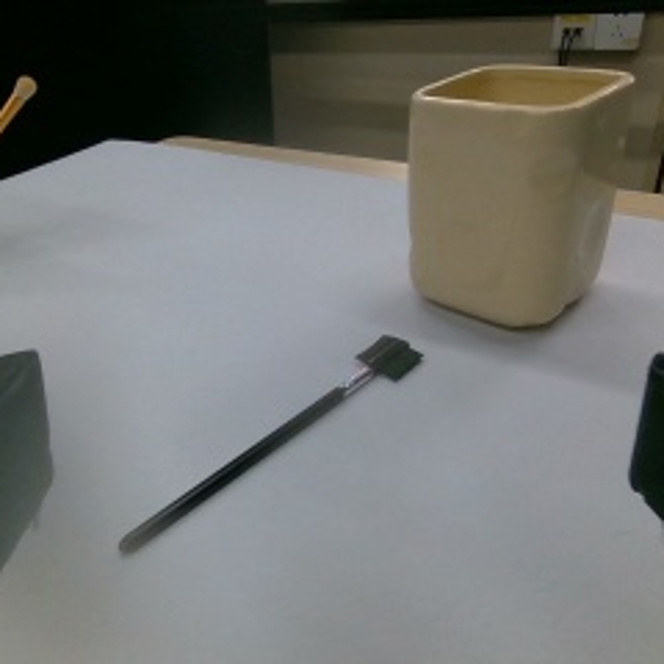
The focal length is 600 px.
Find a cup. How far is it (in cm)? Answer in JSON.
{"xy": [518, 125], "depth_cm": 24.6}
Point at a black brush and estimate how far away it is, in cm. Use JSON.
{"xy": [388, 358], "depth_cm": 29.1}
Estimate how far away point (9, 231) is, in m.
0.498
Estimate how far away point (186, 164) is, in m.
0.601
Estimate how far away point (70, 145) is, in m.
1.146
